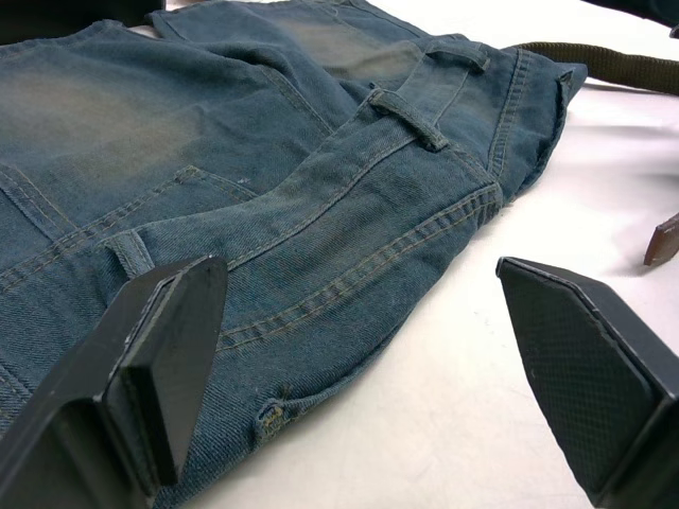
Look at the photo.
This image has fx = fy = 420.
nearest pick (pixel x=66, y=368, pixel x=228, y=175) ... pixel x=66, y=368
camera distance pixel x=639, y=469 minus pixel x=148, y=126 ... -23 centimetres
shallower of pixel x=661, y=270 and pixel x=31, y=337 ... pixel x=31, y=337
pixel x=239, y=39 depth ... 38 centimetres
